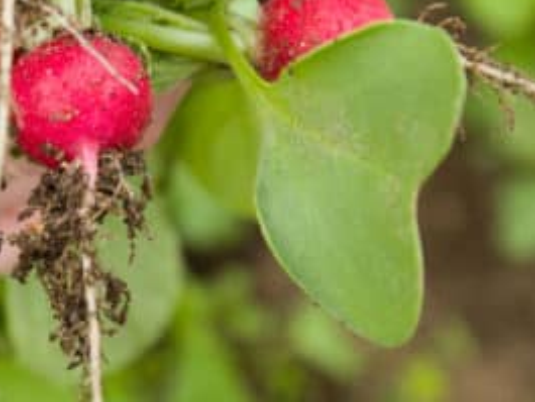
Estimate the distance between the camera and the green leaf at (356, 168).
0.287 metres
